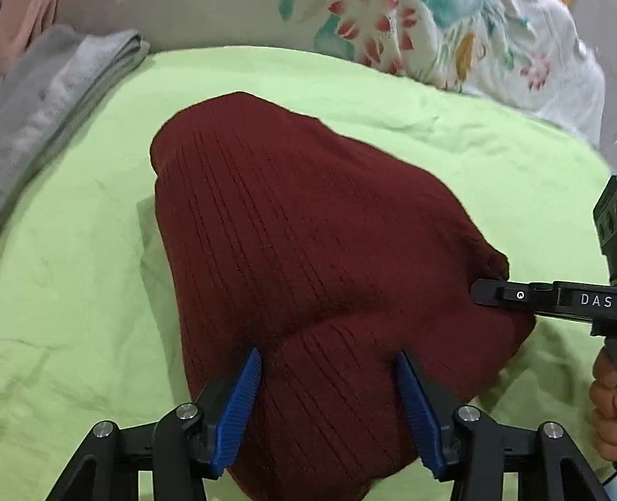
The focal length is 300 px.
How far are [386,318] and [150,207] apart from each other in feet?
0.70

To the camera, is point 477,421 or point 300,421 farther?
point 300,421

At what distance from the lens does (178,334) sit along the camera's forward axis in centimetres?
16.8

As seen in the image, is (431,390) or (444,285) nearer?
(431,390)

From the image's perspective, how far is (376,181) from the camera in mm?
193

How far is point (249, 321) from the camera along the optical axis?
4.27 inches

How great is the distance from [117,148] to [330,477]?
0.35 m

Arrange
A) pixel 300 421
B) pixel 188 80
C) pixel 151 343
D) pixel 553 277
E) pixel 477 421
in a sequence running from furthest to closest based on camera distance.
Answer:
pixel 188 80
pixel 553 277
pixel 151 343
pixel 300 421
pixel 477 421

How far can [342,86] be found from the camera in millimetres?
427

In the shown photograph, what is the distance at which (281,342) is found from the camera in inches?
4.20

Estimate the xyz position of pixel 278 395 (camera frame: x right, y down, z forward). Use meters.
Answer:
(-0.011, 0.050, 0.096)

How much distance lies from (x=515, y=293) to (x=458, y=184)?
0.23m

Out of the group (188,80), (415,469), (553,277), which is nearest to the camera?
(415,469)

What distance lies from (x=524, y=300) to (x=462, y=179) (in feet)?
0.83

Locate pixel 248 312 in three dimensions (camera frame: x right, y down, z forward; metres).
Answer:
(-0.022, 0.023, 0.110)

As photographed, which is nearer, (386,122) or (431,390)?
(431,390)

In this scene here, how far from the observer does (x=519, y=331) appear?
0.530 feet

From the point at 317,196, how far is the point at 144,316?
5.13 inches

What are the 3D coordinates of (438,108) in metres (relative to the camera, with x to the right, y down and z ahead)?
(0.224, -0.256, 0.458)

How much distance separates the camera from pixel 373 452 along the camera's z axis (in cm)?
8.2

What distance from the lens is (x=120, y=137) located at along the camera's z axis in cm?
29.0

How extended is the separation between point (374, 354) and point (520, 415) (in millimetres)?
167

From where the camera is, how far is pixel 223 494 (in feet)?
0.37
